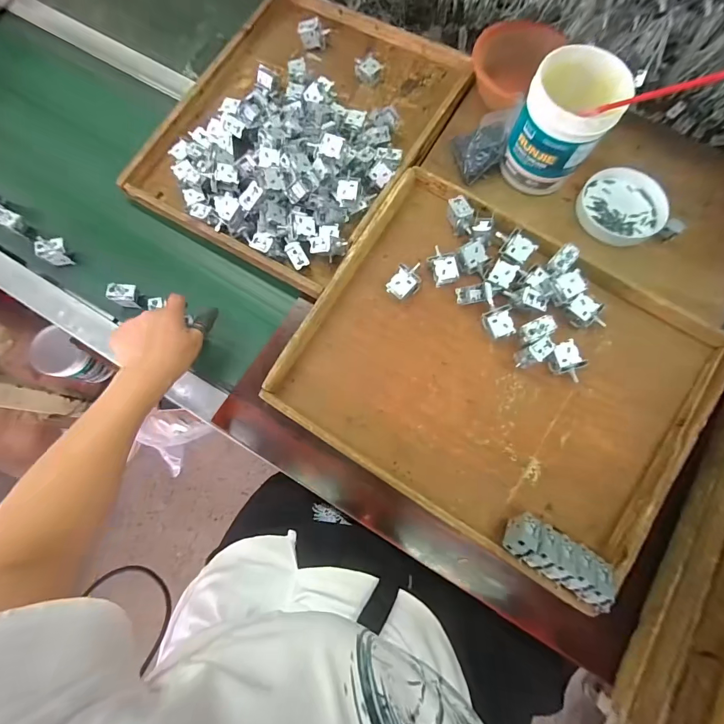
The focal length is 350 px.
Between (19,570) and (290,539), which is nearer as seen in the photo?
(19,570)

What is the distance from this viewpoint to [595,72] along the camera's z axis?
1.464 feet

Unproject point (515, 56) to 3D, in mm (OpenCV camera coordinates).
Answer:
(313, -620, 722)

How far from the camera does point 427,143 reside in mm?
577

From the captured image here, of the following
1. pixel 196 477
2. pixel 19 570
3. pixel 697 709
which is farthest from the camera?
pixel 196 477

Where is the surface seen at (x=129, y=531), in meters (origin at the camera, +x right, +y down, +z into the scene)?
(-0.735, 0.535, 1.122)

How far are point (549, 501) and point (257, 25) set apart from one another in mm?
895

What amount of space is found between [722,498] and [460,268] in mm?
431

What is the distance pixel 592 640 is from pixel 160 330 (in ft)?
2.185

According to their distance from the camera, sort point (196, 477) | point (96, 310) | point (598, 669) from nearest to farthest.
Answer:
point (598, 669) < point (96, 310) < point (196, 477)

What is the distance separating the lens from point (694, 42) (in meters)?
0.854

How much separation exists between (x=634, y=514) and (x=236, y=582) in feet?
1.579

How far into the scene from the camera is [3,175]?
1.972 ft

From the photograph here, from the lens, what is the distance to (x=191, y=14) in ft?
2.128

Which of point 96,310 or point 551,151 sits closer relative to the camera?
point 551,151

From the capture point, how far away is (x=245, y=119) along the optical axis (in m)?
0.546

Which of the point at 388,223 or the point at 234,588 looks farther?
the point at 388,223

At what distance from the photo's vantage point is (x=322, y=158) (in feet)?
1.691

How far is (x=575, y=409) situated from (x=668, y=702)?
311mm

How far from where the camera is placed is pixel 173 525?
111.6 centimetres

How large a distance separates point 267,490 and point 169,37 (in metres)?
0.810

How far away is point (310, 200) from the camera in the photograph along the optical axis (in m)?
0.533

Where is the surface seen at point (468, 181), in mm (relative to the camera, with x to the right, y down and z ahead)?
(164, -279, 547)
